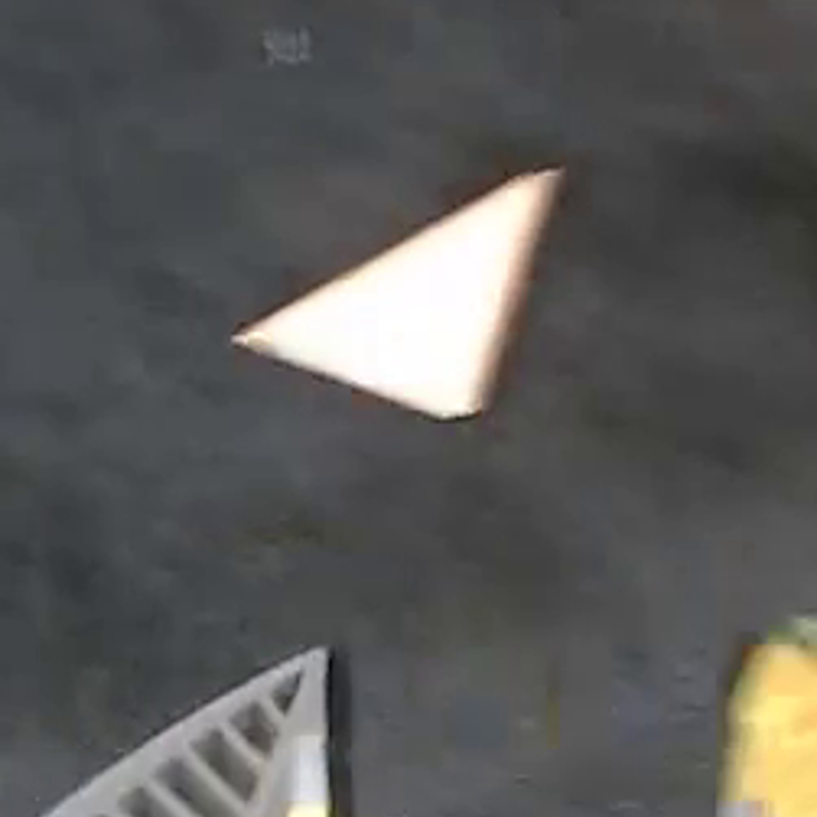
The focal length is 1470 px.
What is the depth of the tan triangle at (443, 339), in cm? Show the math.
Physical span ~ 2.8 cm
Edge pixels: (393, 248), (480, 405)
Span in pixels = sqrt((480 - 393)**2 + (405 - 248)**2) = 179 px
Distance from the camera = focal length * physical span / span in pixels = 1470 * 2.8 / 179 = 23.0 cm
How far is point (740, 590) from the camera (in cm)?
23.1
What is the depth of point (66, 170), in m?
0.230
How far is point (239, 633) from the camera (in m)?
0.257
